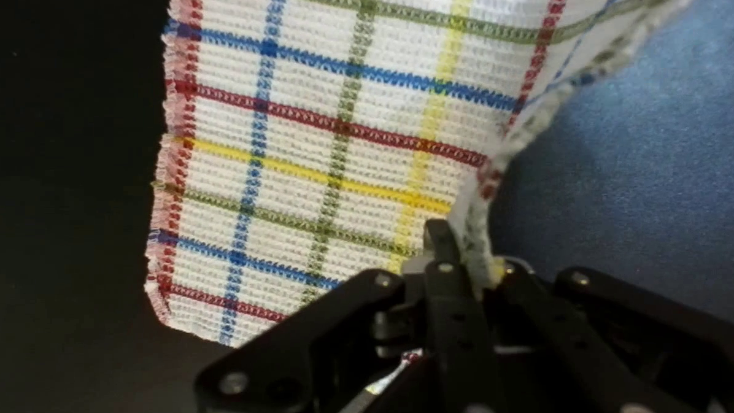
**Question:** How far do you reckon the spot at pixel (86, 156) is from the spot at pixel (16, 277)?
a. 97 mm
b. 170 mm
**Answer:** a. 97 mm

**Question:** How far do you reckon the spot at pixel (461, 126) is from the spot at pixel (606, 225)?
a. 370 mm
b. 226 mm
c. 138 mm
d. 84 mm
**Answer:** d. 84 mm

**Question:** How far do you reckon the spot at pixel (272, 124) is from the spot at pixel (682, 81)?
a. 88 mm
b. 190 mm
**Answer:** b. 190 mm

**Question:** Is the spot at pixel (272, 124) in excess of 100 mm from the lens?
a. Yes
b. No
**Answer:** a. Yes

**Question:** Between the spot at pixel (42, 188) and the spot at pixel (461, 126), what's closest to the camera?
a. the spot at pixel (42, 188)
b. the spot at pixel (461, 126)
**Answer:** b. the spot at pixel (461, 126)

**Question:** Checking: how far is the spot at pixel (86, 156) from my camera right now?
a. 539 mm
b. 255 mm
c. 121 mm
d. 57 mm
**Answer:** b. 255 mm

